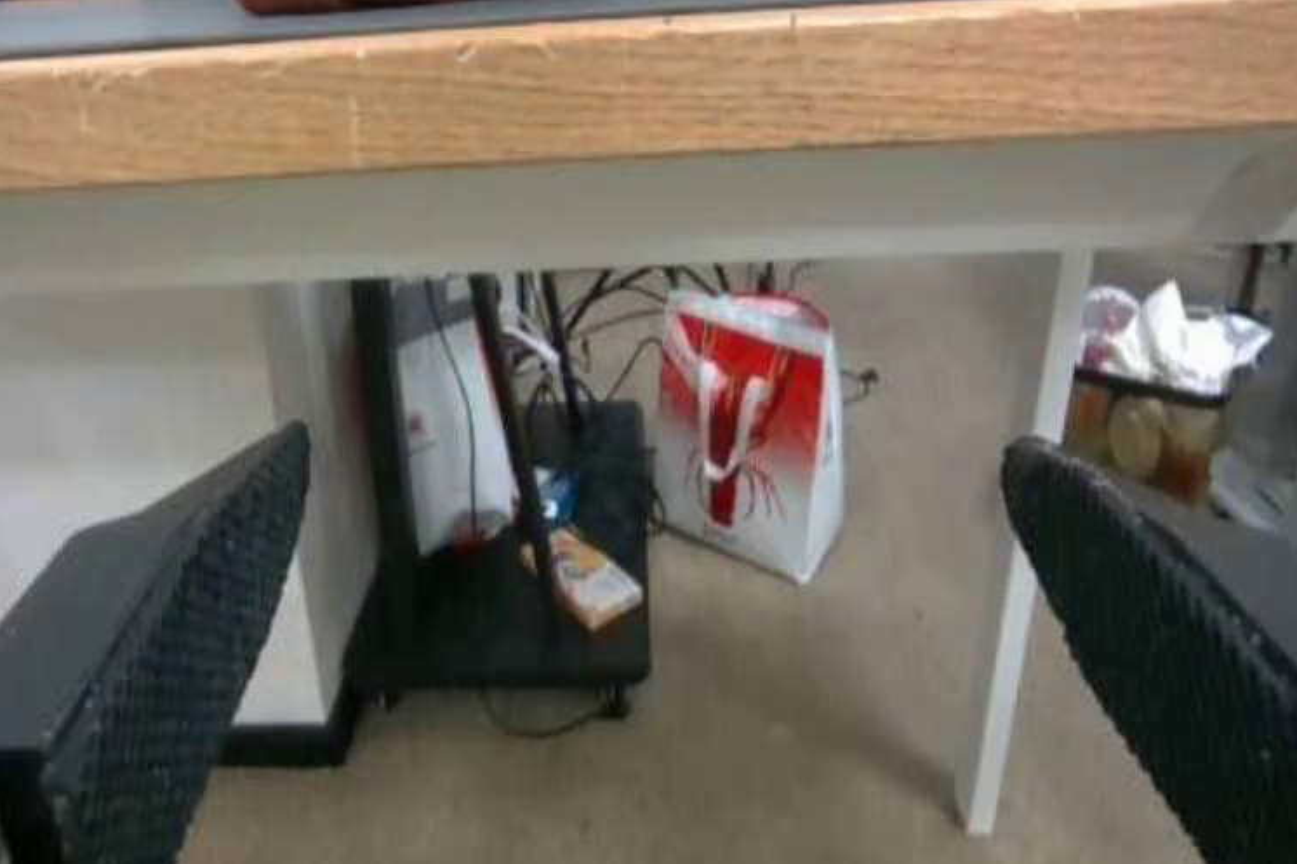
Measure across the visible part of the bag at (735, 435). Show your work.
Real size ≈ 31.3 cm
Edges: (658, 432), (840, 440)
Size in pixels = √((840 - 658)² + (440 - 432)²) = 182 px
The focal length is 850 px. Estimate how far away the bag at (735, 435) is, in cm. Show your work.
Depth = focal length × real size / size in pixels = 850 × 31.3 / 182 = 146.2 cm
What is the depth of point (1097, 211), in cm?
22.6
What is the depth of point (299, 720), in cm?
115.0
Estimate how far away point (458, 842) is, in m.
1.05
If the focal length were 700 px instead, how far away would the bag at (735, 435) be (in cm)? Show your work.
Depth = focal length × real size / size in pixels = 700 × 31.3 / 182 = 120.4 cm
